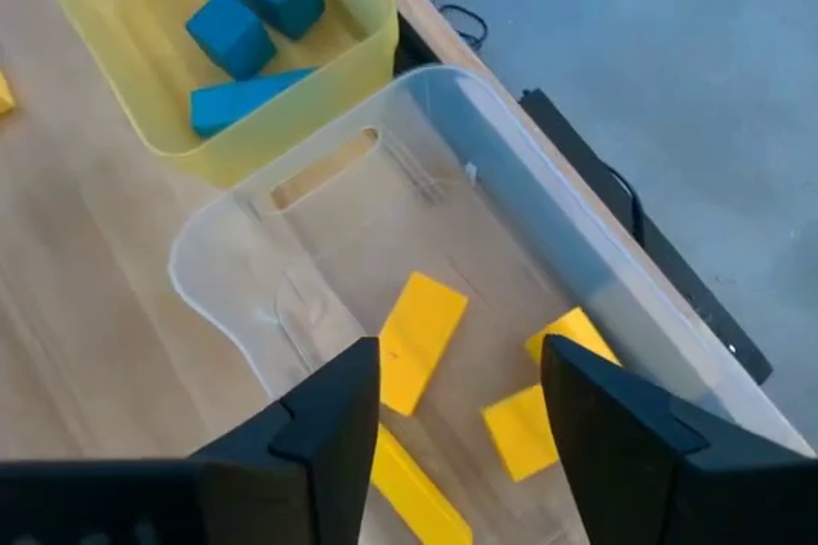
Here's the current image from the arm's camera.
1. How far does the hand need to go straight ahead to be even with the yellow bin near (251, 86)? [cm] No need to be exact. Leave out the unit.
18
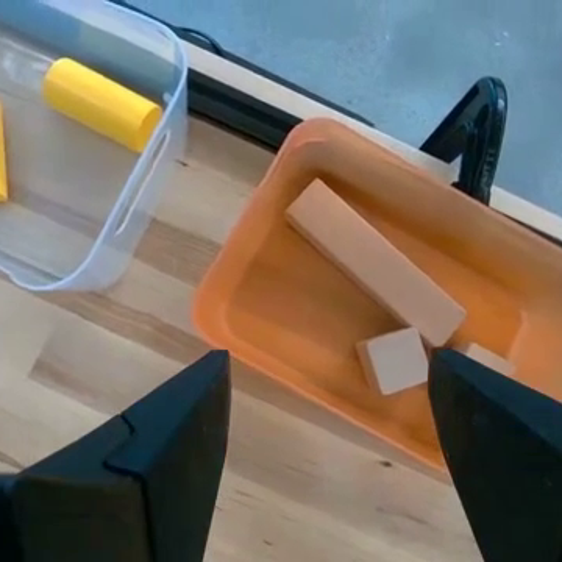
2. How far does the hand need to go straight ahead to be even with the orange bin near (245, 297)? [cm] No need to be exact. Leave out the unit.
19
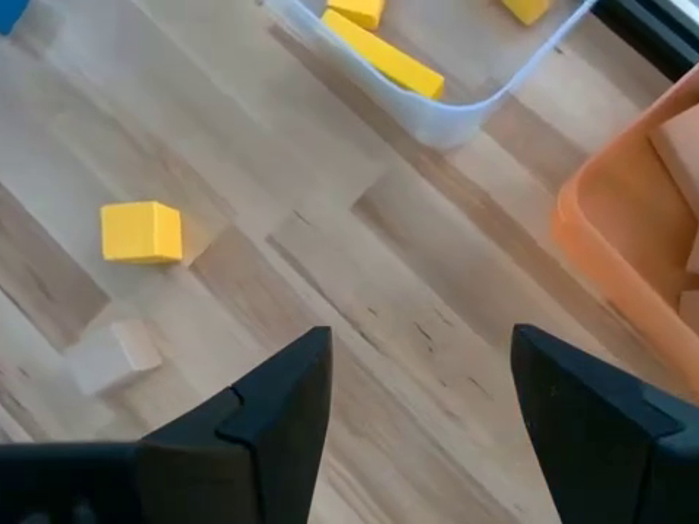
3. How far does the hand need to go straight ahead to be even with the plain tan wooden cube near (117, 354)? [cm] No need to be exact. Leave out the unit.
11
